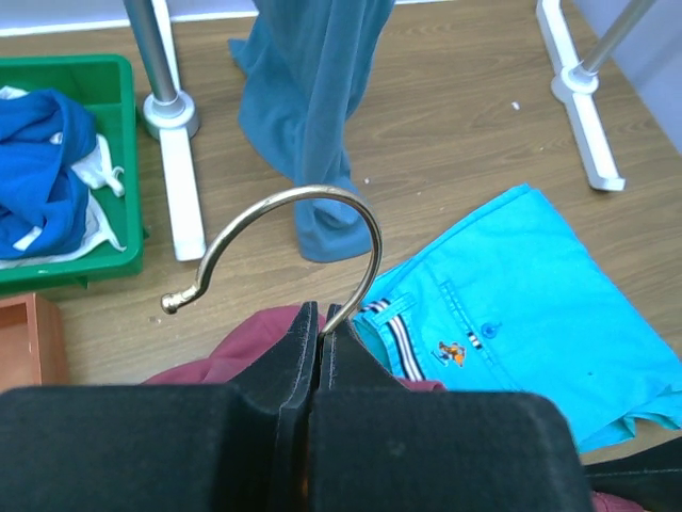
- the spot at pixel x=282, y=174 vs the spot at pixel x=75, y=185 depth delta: 9.3 cm
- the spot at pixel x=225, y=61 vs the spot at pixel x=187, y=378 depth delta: 18.1 cm
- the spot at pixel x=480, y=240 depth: 45.5 cm
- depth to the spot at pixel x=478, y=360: 41.3 cm
